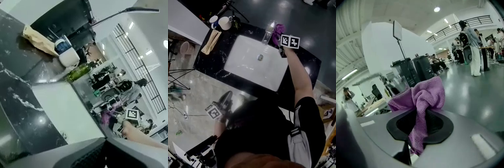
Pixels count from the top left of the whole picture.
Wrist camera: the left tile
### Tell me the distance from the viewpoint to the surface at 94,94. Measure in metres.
3.951 m

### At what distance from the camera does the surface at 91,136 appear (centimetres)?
35.2 cm

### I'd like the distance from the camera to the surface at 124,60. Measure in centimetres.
543.2 cm

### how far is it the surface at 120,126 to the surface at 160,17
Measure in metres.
5.856 m

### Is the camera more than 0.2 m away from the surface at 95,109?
yes

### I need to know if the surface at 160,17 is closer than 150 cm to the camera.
no

